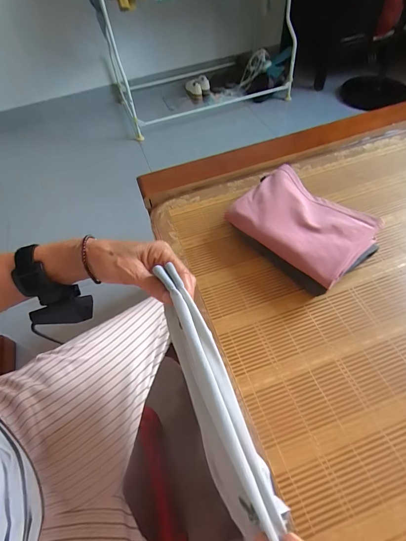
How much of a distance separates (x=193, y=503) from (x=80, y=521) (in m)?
0.733

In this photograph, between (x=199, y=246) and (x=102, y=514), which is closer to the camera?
(x=102, y=514)

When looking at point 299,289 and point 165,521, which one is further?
point 165,521

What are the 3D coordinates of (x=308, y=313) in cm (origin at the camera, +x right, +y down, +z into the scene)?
(19.7, 8.1, 53.3)

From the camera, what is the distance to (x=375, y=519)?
0.366 meters

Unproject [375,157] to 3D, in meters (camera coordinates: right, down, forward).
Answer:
(0.463, -0.305, 0.769)

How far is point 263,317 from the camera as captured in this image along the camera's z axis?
0.532 metres

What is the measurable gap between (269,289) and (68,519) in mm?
446

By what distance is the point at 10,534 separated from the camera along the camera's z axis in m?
0.265

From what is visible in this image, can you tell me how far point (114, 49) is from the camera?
4.784ft

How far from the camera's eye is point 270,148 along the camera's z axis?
2.513 feet

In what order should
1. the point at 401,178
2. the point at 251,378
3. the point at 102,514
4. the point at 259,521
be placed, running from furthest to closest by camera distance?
the point at 401,178 > the point at 251,378 > the point at 102,514 > the point at 259,521

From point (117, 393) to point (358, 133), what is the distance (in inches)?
35.13

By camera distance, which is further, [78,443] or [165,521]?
[165,521]

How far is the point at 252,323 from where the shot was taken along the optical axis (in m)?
0.527

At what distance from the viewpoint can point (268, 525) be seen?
19.2cm

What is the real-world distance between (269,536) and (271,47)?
2569 millimetres

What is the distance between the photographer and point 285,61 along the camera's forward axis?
184.9 cm

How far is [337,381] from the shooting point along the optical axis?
46.4 centimetres

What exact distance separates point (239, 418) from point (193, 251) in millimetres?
441

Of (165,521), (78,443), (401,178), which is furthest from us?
(165,521)

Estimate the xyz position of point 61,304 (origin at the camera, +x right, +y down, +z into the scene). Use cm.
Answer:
(-16.3, 4.0, 33.0)

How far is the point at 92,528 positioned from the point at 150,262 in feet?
1.023
